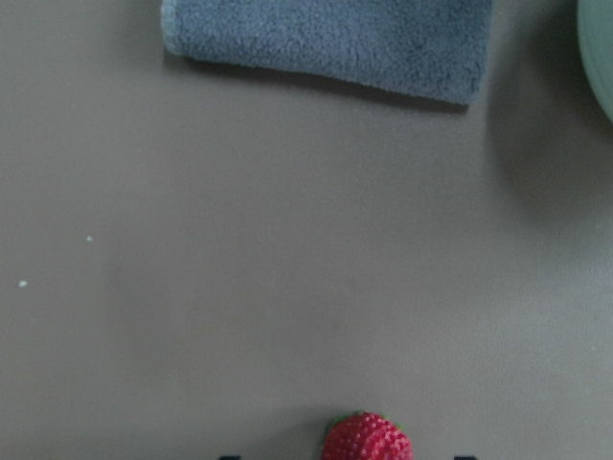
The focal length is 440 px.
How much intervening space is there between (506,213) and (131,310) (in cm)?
15.0

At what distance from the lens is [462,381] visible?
169 millimetres

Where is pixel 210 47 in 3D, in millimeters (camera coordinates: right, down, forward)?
(-36, -67, 164)

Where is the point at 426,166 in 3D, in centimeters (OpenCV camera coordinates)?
(4.6, -2.4, 17.3)

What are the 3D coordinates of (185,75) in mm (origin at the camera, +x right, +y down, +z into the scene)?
(-49, -61, 176)

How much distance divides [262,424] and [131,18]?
0.551ft

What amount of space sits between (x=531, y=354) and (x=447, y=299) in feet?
0.12

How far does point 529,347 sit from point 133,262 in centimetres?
15.6

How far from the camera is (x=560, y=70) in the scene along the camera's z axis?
173 mm

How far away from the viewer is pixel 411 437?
0.551ft

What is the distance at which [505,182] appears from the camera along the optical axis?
17.2 centimetres

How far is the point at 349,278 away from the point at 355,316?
0.01 metres

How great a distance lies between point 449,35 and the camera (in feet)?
0.53

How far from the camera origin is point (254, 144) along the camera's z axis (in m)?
0.17

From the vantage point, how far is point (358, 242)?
0.564 feet

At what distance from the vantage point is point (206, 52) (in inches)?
6.52

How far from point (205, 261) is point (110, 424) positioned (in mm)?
72

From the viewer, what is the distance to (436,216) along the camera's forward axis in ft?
0.56
